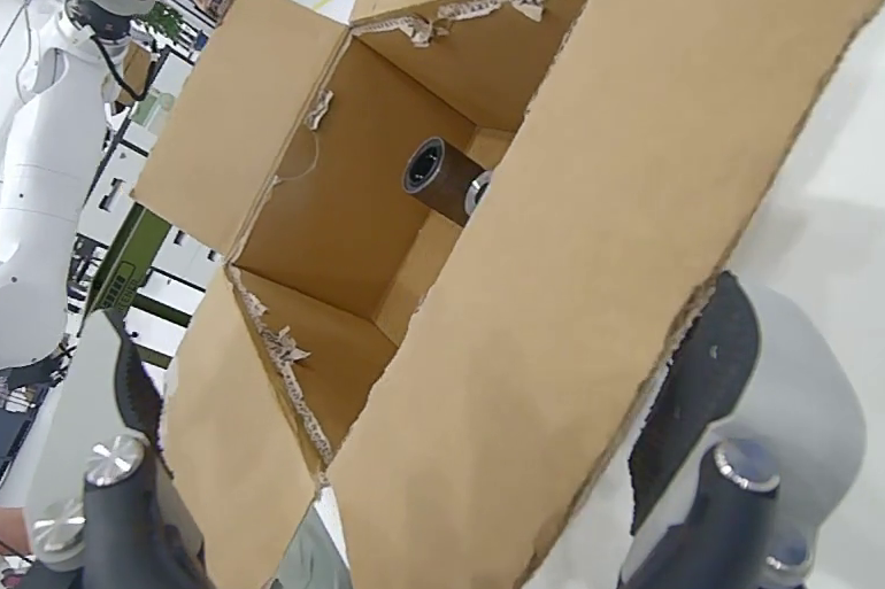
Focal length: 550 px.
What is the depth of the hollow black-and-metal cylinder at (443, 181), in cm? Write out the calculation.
True size ~ 5.0 cm
Edge pixels: (428, 206), (462, 152)
Apparent size = sqrt((462 - 428)**2 + (206 - 152)**2) = 64 px
Depth = focal length * true size / apparent size = 550 * 5.0 / 64 = 43.0 cm
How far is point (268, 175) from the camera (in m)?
0.469
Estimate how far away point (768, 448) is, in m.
0.074
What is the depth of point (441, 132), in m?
0.519
